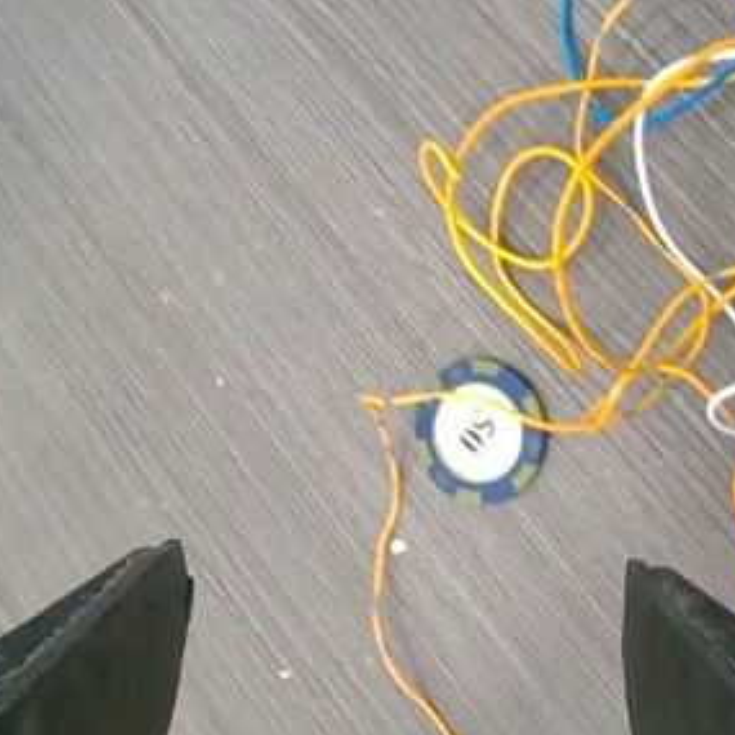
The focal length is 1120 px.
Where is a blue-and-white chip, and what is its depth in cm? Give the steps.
Pixel: (478, 434)
Edges: (463, 359), (498, 501)
Apparent span = √((498 − 463)² + (501 − 359)²) = 146 px
Physical span ≈ 4.0 cm
Depth = focal length × physical span ÷ apparent span = 1120 × 4.0 ÷ 146 = 30.7 cm
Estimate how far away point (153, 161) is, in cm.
36.0
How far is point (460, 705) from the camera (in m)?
0.324
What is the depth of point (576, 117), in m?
0.285
